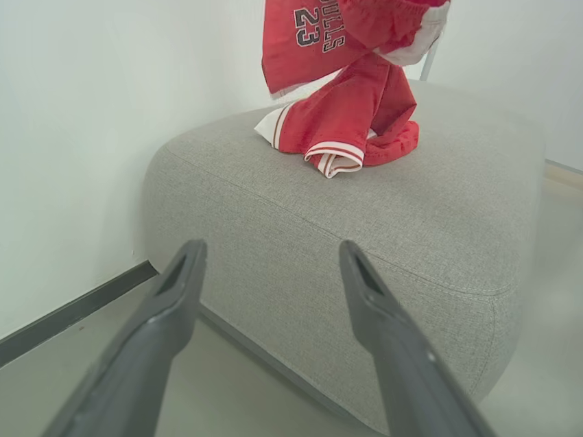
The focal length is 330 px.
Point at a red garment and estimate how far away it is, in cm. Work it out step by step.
Position in the image: (348, 127)
Endpoints: (304, 154), (410, 89)
Size in pixels = √((410 - 304)² + (154 - 89)²) = 124 px
Real size ≈ 16.2 cm
Depth = focal length · real size / size in pixels = 330 · 16.2 / 124 = 43.1 cm
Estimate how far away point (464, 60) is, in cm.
136.7
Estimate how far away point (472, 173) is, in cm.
49.3
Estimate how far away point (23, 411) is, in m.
0.48
